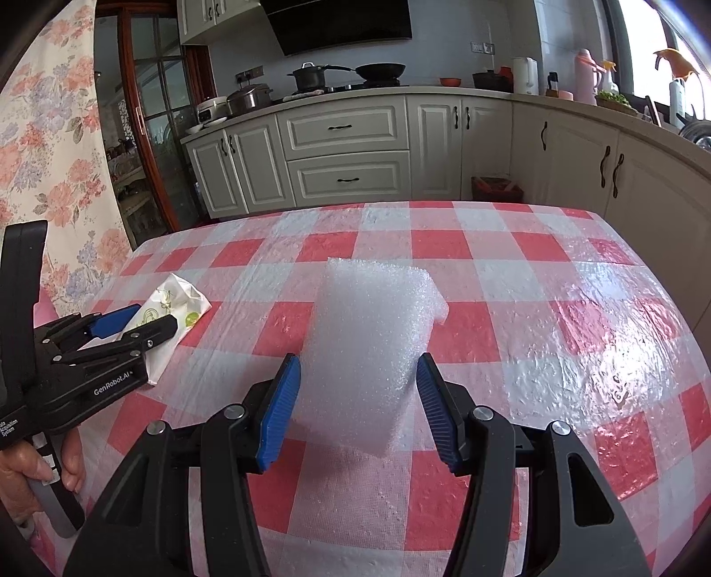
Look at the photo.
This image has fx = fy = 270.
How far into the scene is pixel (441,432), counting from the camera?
Measured from the camera, pixel (441,432) is 0.08m away.
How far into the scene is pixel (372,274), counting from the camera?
Measured from the camera, pixel (372,274) is 0.12m away.
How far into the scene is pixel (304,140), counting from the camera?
Measured from the camera, pixel (304,140) is 1.40m away.
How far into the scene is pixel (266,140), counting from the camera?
Measured from the camera, pixel (266,140) is 1.42m away.
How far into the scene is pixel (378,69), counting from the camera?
Measured from the camera, pixel (378,69) is 1.19m away.
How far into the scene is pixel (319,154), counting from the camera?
Measured from the camera, pixel (319,154) is 1.45m away.
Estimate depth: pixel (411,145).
Along the camera's viewing axis, pixel (411,145) is 1.33m out.
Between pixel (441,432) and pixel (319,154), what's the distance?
The distance from pixel (441,432) to pixel (319,154) is 1.64m.
